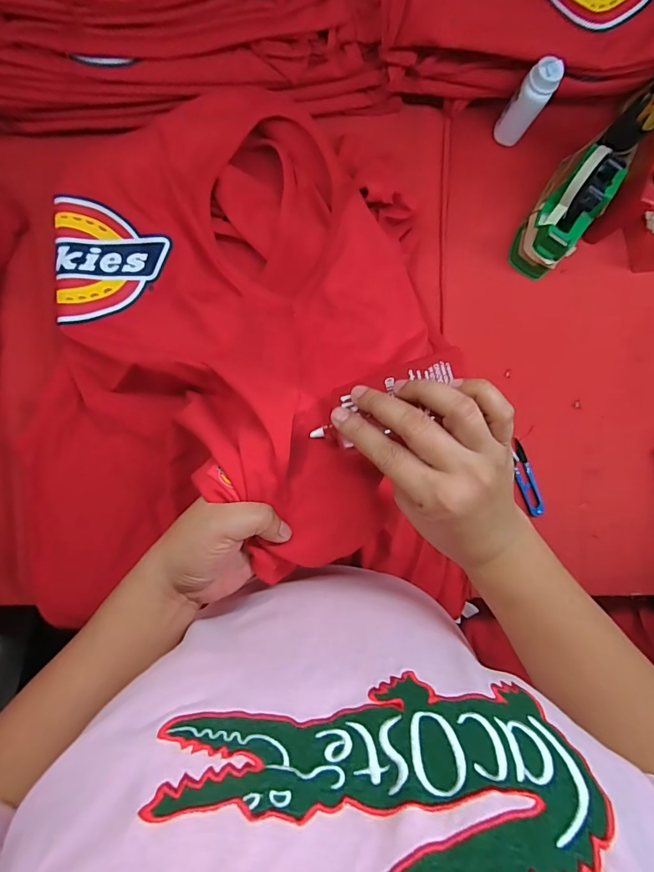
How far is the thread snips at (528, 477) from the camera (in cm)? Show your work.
Edges: (514, 439), (540, 516)
Physical size ≈ 10.8 cm
Size in pixels = sqrt((540 - 514)^2 + (516 - 439)^2) = 81 px
Focal length ≈ 440 px
Depth = focal length * physical size / size in pixels = 440 * 10.8 / 81 = 58.7 cm
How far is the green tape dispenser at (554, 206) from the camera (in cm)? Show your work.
Edges: (610, 149), (518, 273)
Physical size ≈ 19.5 cm
Size in pixels = sqrt((610 - 518)^2 + (273 - 149)^2) = 154 px
Depth = focal length * physical size / size in pixels = 440 * 19.5 / 154 = 55.7 cm
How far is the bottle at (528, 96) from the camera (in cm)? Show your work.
Edges: (558, 58), (499, 145)
Physical size ≈ 13.1 cm
Size in pixels = sqrt((558 - 499)^2 + (145 - 58)^2) = 105 px
Depth = focal length * physical size / size in pixels = 440 * 13.1 / 105 = 54.9 cm
